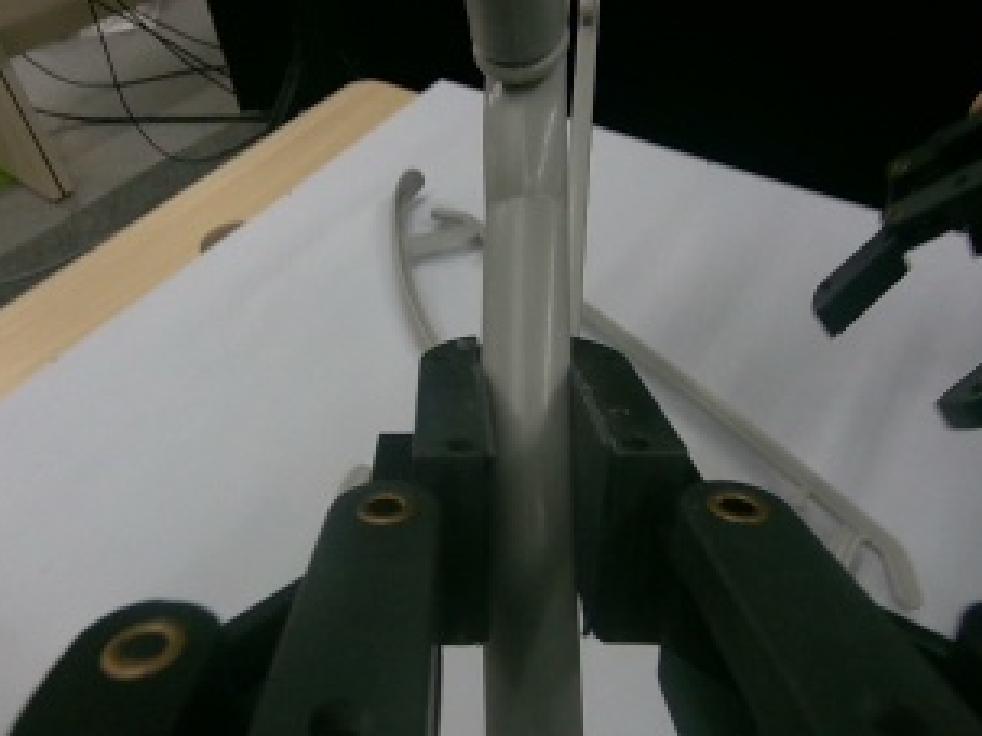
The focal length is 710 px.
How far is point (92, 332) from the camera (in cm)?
45.7
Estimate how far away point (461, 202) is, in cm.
50.3
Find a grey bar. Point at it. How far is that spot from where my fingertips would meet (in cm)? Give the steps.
Where the fingertips would meet: at (520, 393), depth ~ 11.4 cm
Grey bar: at (529, 348), depth ~ 10.3 cm
Forward = object depth - fingertip depth = 10.3 - 11.4 = -1.1 cm
Right of the fingertips ~ 0.0 cm
Down from the fingertips ~ -0.7 cm
Distance = sqrt(forward**2 + right**2 + down**2) = sqrt((-1.1)**2 + 0.0**2 + (-0.7)**2) = 1.3 cm
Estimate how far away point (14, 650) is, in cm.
30.2
